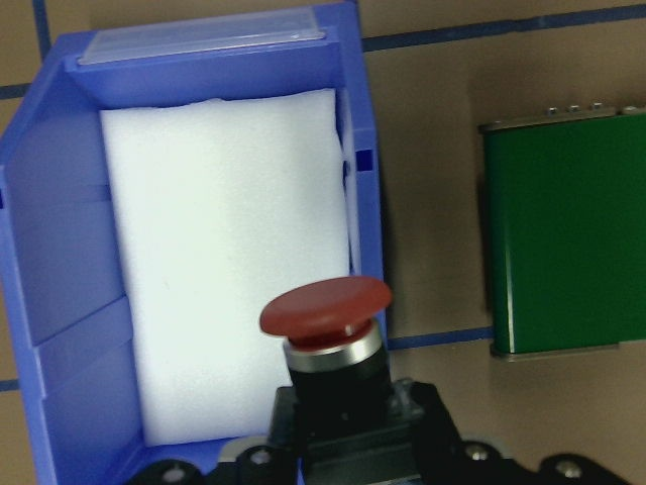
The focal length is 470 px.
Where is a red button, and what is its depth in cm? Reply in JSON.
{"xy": [328, 312], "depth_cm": 12.4}
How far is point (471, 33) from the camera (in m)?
0.358
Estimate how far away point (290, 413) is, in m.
0.133
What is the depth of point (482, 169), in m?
0.371
